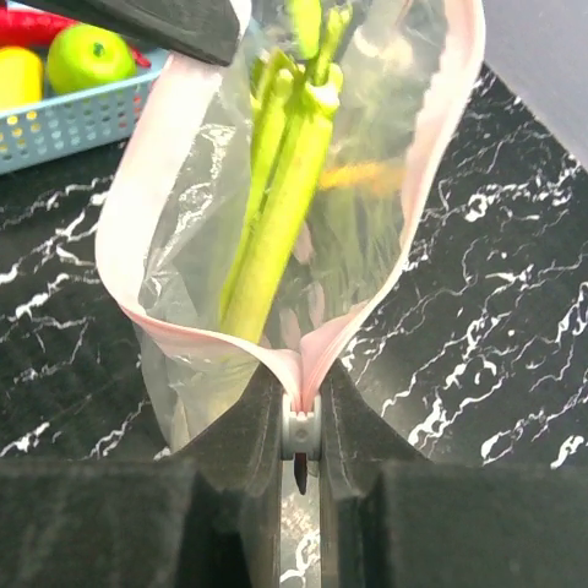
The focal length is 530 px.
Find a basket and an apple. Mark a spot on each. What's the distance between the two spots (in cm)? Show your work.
Basket: pixel (22, 123), depth ≈ 42.7 cm
Apple: pixel (90, 54), depth ≈ 46.1 cm
Offset in the image plane ≈ 8.2 cm
Depth offset = 46.1 - 42.7 = 3.4 cm
Total distance = sqrt(offset in the image plane^2 + depth offset^2) = sqrt(8.2^2 + 3.4^2) = 8.9 cm
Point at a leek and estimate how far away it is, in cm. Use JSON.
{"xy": [281, 221], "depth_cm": 16.4}
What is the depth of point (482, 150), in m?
0.635
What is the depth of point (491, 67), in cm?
69.6
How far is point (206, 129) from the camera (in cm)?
15.6
